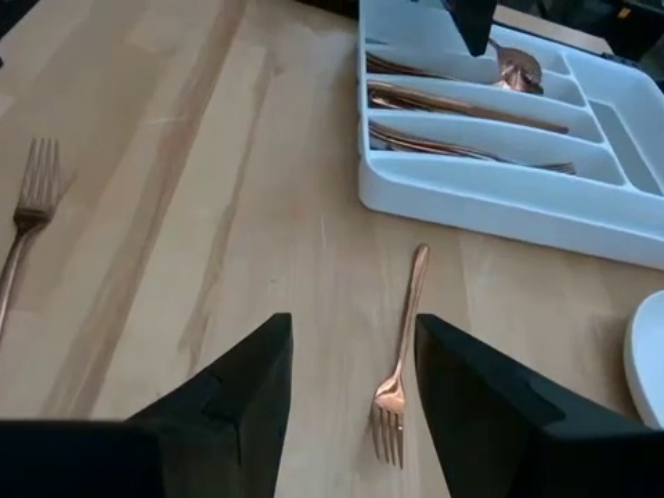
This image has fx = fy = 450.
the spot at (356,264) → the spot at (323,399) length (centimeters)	10.6
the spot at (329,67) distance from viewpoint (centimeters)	48.4
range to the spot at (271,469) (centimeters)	7.8
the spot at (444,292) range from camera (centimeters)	34.6
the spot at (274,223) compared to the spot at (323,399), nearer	spot at (323,399)
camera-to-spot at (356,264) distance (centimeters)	33.7
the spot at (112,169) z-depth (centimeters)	32.5
